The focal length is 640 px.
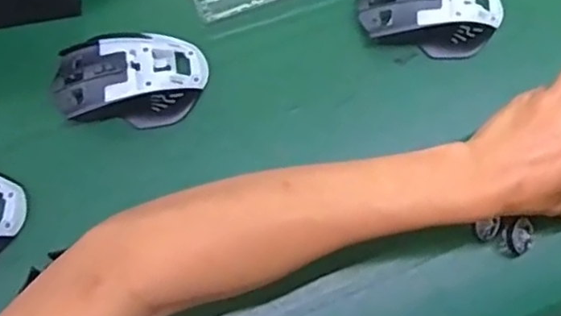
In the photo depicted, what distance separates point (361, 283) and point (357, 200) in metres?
0.12

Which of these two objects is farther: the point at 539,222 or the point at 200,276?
the point at 539,222

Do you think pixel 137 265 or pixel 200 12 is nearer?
pixel 137 265

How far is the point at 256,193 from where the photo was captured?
37.6 cm

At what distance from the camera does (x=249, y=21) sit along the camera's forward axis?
0.52 meters

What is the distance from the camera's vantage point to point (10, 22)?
518mm

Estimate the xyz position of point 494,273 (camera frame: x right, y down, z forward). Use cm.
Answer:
(16.0, 8.6, 47.7)

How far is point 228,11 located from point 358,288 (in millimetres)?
242

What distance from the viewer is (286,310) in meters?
0.47

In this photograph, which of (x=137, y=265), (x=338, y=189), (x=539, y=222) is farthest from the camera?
(x=539, y=222)

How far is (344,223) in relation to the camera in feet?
1.25

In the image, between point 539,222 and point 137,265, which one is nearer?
point 137,265

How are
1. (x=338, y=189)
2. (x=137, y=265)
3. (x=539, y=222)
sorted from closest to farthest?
(x=137, y=265)
(x=338, y=189)
(x=539, y=222)

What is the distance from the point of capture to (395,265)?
483 millimetres

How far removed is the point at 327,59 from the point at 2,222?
0.913ft

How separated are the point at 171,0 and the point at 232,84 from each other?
8.5 centimetres

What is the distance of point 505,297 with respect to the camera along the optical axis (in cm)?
47.1

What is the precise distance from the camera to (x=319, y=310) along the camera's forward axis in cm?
47.4

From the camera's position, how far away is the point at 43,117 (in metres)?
0.51

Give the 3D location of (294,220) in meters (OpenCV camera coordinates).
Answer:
(0.008, 0.036, 0.371)

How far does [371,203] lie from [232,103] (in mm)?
177

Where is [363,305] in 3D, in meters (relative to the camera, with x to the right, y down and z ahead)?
(0.062, 0.109, 0.476)

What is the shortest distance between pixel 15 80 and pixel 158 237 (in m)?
0.24
